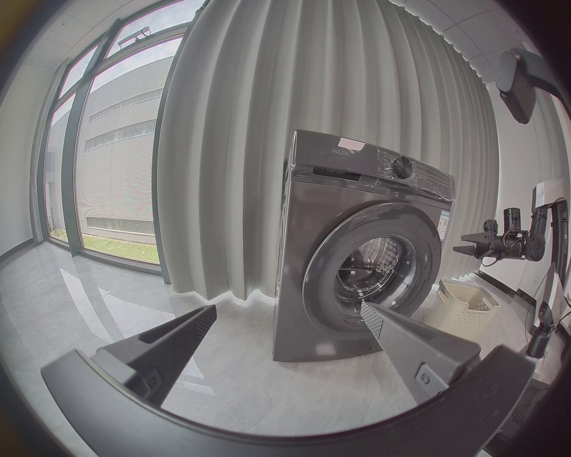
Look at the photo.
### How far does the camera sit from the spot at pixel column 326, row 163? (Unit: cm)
33 centimeters.

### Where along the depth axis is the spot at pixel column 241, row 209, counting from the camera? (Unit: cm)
72 centimeters.

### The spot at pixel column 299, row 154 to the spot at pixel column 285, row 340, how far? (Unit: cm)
59 centimeters.

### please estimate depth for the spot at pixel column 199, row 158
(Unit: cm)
63 centimeters.

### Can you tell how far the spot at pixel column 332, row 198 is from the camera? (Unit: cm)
36 centimeters.

